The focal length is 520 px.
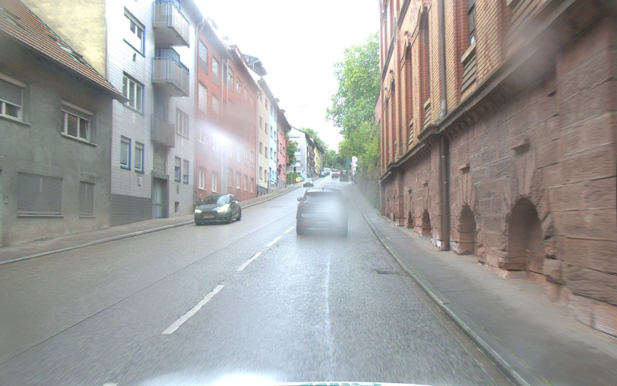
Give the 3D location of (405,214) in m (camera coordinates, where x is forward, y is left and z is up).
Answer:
(20.96, -3.71, -0.96)

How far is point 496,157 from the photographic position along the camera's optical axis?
9277 mm

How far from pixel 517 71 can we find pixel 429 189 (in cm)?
807

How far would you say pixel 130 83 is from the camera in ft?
86.1

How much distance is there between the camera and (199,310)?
6.70 m

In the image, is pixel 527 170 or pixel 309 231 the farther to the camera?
pixel 309 231

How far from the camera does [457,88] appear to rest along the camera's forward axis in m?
12.1

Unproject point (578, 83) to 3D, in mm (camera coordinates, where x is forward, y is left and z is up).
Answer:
(5656, -2891, 1105)

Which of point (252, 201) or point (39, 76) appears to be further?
point (252, 201)

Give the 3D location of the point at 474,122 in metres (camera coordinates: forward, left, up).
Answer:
(10.52, -3.26, 1.31)

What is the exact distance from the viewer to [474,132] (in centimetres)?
1062

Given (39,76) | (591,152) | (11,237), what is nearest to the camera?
(591,152)

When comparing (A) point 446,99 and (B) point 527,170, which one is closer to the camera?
(B) point 527,170

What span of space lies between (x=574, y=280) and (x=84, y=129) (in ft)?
61.9

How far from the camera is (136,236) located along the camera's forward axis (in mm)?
19287

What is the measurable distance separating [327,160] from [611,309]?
12.6 m

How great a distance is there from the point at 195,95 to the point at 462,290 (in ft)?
94.5

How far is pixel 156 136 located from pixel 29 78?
1039cm

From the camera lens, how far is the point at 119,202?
72.9ft

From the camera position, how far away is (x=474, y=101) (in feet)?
31.7

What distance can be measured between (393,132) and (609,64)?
20.1m

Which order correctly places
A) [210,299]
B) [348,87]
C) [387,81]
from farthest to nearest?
[348,87] > [387,81] > [210,299]

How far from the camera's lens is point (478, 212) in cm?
1033
